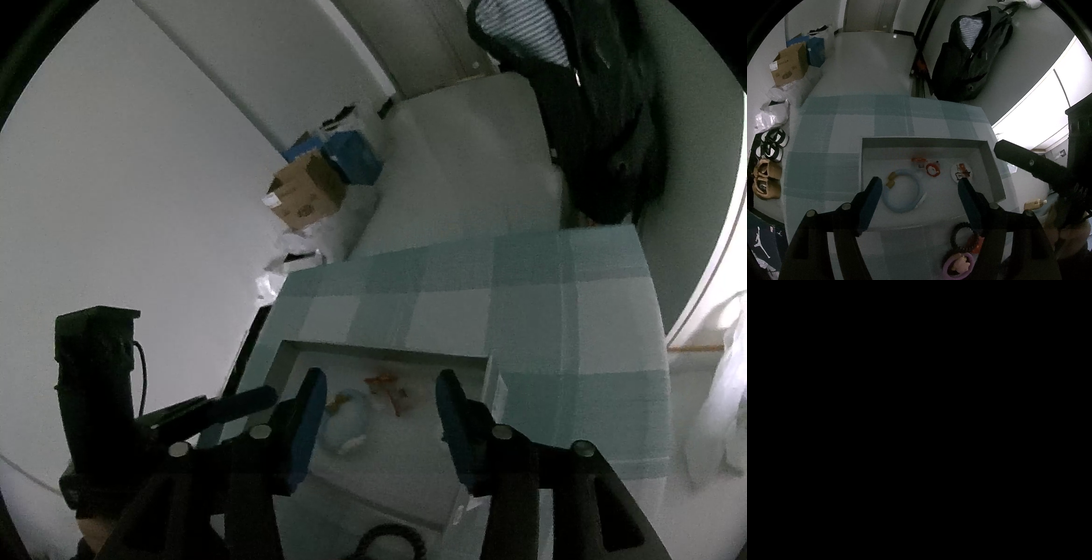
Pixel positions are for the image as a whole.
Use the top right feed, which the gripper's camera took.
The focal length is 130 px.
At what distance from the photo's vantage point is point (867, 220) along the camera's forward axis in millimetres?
72

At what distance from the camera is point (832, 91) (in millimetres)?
706

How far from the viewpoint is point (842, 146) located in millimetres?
178

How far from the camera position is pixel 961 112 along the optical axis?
0.984 ft

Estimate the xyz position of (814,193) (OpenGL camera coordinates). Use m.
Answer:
(-0.143, -0.063, -0.132)

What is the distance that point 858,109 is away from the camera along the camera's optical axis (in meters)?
0.217

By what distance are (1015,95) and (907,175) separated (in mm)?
405

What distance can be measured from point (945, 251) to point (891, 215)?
99 millimetres

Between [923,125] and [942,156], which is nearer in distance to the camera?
[942,156]

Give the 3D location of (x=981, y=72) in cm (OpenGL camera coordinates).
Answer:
(22.1, 26.1, -37.8)

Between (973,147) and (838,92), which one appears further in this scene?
(838,92)

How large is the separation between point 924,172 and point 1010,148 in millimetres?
129

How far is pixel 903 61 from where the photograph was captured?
110.4 centimetres

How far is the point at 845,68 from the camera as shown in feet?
2.777

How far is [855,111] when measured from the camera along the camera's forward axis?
213 mm

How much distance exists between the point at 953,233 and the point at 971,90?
0.439 meters

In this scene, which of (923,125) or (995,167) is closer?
(995,167)
